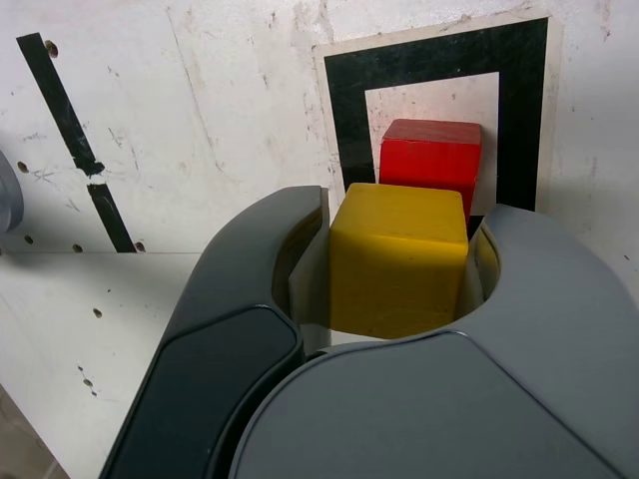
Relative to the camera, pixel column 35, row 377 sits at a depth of 0.438 m.
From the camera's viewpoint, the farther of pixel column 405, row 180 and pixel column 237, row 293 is pixel column 405, row 180.
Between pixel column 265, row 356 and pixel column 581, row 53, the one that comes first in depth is pixel column 265, row 356.
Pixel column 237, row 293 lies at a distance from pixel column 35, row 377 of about 0.491 m.
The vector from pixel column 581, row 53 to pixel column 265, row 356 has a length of 0.175 m.
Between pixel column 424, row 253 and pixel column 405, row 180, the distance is 0.054 m.
